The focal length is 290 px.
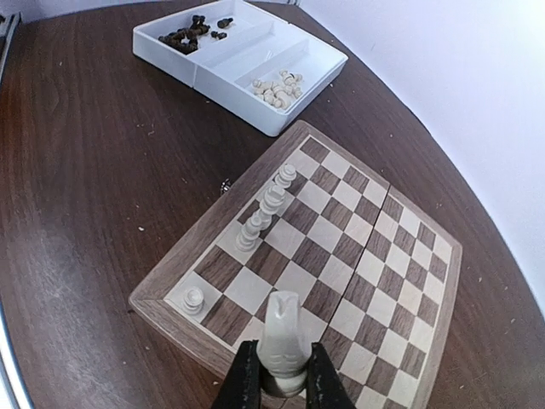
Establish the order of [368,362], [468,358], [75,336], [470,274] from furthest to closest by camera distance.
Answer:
[470,274] → [468,358] → [368,362] → [75,336]

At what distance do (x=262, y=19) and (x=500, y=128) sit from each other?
0.51 metres

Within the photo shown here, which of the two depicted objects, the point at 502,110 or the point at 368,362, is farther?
the point at 502,110

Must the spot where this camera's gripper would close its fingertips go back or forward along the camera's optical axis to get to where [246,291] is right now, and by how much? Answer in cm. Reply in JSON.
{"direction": "forward", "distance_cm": 13.2}

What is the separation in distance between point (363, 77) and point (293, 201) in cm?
41.0

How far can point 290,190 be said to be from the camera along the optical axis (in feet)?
0.96

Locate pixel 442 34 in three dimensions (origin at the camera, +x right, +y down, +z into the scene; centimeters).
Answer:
(33.6, -33.9, 45.2)

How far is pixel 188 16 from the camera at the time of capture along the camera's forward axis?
16.31 inches

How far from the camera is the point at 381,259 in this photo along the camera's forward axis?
0.933ft

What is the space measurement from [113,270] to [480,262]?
0.50 m

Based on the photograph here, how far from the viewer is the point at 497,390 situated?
266 mm

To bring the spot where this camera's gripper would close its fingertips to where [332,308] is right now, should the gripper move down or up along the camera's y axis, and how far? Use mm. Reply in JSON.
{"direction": "down", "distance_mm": 38}

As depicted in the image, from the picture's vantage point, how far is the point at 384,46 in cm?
56.8

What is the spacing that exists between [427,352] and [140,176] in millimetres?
348

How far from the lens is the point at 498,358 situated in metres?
0.29

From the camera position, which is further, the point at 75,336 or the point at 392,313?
the point at 392,313

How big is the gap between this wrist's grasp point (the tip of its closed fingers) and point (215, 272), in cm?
14.2

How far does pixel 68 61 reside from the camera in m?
0.32

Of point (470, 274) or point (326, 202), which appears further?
point (470, 274)

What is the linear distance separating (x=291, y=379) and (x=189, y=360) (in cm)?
16.8

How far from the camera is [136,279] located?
8.71 inches

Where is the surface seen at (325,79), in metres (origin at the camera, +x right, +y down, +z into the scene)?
(0.076, -0.189, 0.417)

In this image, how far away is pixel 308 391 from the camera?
6.2cm

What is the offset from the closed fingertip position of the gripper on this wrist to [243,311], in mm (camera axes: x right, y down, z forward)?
(-28, 31, 123)

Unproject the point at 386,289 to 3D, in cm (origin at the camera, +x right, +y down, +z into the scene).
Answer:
(11.0, 8.8, 26.8)

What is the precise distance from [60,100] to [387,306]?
45.1 centimetres

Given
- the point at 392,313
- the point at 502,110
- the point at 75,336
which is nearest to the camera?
the point at 75,336
